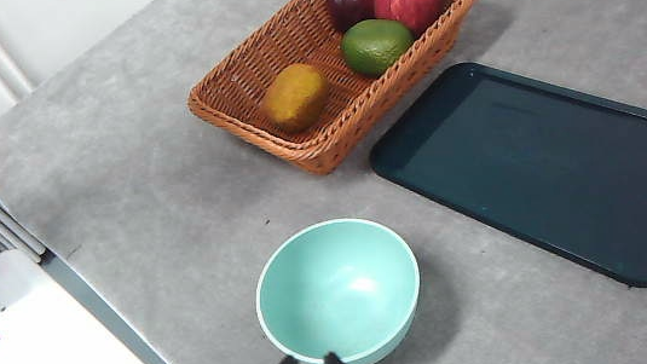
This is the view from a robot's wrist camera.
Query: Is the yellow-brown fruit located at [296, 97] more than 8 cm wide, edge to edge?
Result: no
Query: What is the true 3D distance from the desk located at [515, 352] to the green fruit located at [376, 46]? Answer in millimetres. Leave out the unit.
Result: 319
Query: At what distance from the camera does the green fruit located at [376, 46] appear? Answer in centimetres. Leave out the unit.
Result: 53.6
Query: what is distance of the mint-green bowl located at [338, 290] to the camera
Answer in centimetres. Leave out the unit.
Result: 43.0
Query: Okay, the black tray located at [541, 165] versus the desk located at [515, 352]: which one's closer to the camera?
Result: desk
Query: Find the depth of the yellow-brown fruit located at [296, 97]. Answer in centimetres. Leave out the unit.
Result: 52.2
